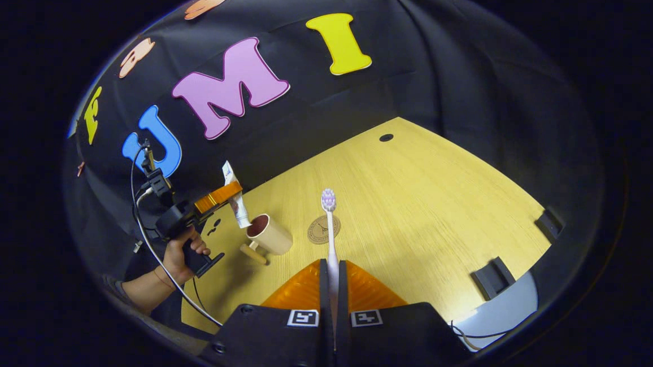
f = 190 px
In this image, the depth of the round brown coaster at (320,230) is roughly 43.8 centimeters.
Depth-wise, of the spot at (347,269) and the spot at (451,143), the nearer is the spot at (347,269).
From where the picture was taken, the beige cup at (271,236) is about 39.4 centimeters away.
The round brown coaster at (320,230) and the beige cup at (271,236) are 12.2 centimeters apart.
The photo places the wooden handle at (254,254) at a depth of 39.0 centimeters.
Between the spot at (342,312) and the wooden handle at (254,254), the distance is 39.3 centimeters.
